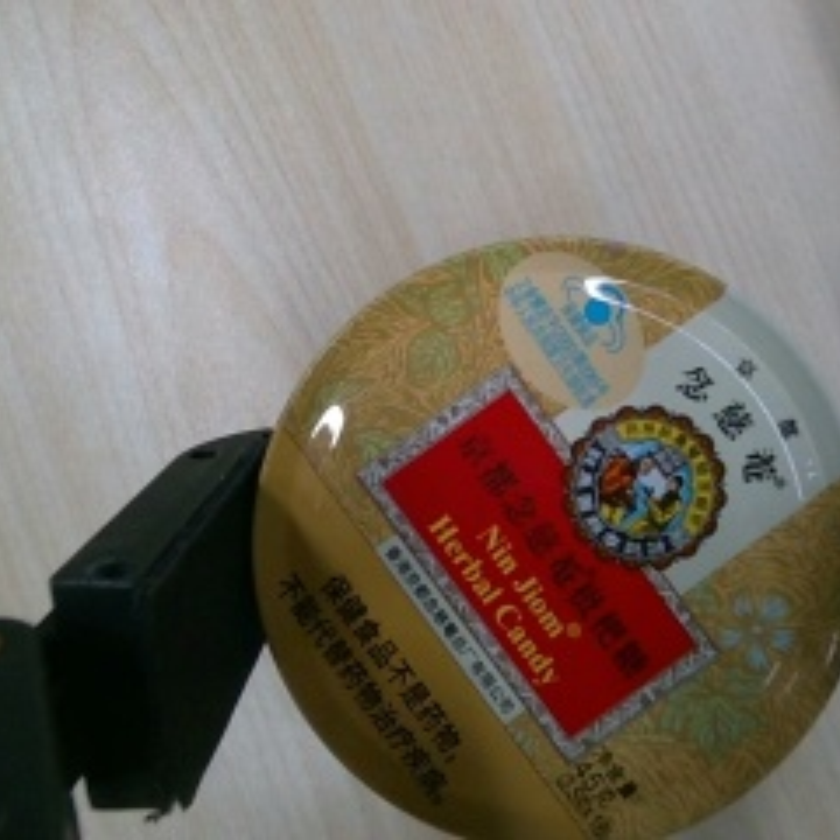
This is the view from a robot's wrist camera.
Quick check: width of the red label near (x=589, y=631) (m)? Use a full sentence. A grasp on the red label near (x=589, y=631) requires a jaw opening of about 0.012 m.
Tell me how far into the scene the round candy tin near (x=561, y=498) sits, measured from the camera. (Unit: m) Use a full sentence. The photo places the round candy tin near (x=561, y=498) at a depth of 0.073 m.
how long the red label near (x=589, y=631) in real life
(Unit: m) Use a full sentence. Along its longest axis, the red label near (x=589, y=631) measures 0.031 m.
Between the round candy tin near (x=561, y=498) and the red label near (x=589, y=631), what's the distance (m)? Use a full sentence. A string stretched from the round candy tin near (x=561, y=498) to the red label near (x=589, y=631) would measure 0.013 m.
